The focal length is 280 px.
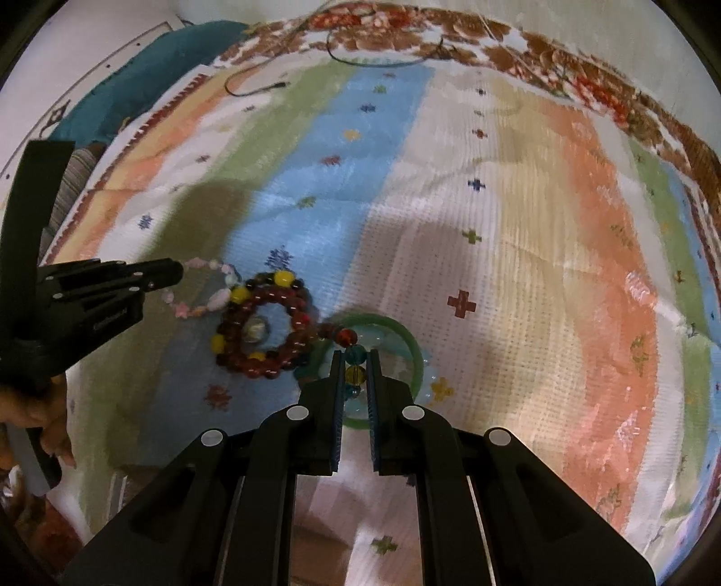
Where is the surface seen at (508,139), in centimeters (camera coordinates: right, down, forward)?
(17.6, -18.3, 25.6)

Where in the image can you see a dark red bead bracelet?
(264, 327)

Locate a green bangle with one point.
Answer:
[417,356]

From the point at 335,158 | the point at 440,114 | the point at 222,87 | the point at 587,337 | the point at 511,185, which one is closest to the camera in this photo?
the point at 587,337

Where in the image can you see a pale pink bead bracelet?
(212,307)

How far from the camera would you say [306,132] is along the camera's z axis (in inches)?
11.09

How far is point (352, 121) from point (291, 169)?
0.102 metres

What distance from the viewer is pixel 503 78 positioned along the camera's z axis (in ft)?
1.104

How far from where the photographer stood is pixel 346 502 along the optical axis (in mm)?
137

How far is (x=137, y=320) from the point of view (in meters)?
0.107

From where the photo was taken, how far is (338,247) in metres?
0.210

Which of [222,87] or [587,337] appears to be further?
[222,87]

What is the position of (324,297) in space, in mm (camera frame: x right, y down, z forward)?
(-25, 2, 195)

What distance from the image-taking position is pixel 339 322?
186 millimetres

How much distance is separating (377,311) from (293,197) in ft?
0.438

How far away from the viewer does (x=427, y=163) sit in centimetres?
24.3

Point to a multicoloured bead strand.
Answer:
(354,361)

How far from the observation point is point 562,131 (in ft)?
0.883

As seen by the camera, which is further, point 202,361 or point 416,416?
point 202,361

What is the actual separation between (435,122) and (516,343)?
0.262 meters
